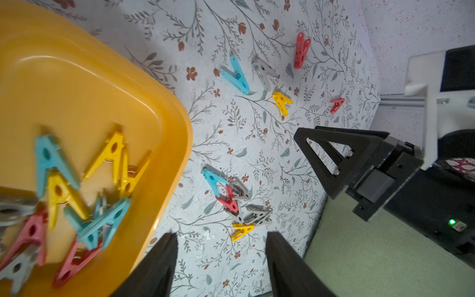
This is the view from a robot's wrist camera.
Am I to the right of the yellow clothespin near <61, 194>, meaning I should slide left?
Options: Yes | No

Yes

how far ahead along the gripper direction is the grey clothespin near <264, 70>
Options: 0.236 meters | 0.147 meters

0.236 meters

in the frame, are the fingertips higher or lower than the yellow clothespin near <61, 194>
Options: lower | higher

lower

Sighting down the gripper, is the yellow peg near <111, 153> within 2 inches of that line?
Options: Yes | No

No

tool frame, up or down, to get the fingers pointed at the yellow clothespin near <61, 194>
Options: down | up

down

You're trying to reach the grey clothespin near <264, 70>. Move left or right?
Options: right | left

right

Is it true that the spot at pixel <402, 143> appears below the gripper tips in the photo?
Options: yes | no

no

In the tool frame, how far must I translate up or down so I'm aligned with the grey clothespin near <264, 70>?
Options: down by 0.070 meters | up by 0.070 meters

up by 0.070 meters

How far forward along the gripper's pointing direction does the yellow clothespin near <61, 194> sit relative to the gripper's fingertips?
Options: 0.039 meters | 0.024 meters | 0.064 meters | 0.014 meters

0.064 meters

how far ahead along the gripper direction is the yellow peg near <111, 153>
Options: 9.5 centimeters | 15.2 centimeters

9.5 centimeters

